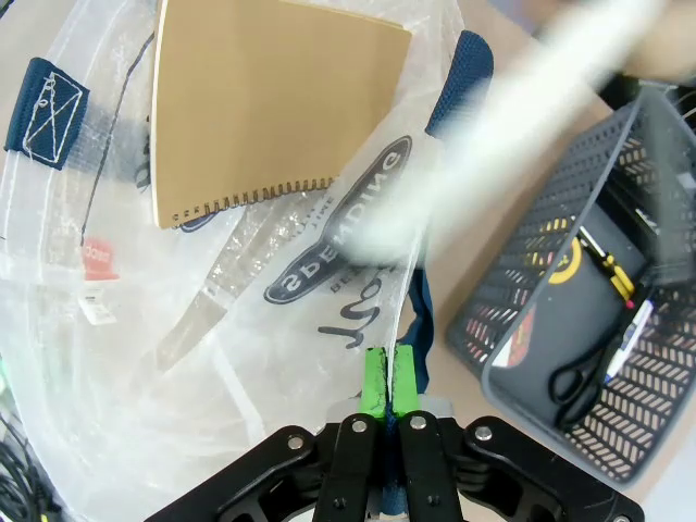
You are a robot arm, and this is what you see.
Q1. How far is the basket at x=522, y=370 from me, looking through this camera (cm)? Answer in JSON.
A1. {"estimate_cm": 38.6}

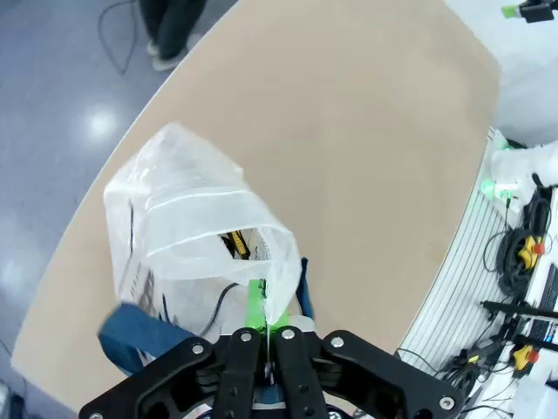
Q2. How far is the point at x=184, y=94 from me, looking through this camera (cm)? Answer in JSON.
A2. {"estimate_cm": 43.6}

